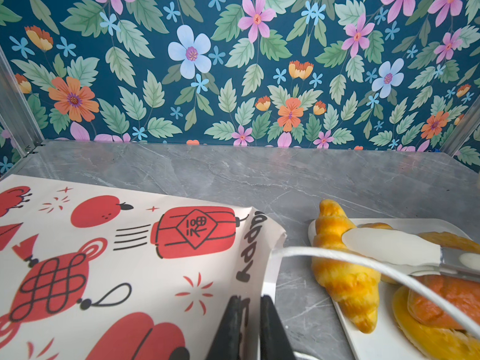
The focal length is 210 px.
For alignment with the white tray located at (384,352), the direction of travel is right.
In the camera picture, the jaws need to travel toward the white tray located at (384,352) by going down.
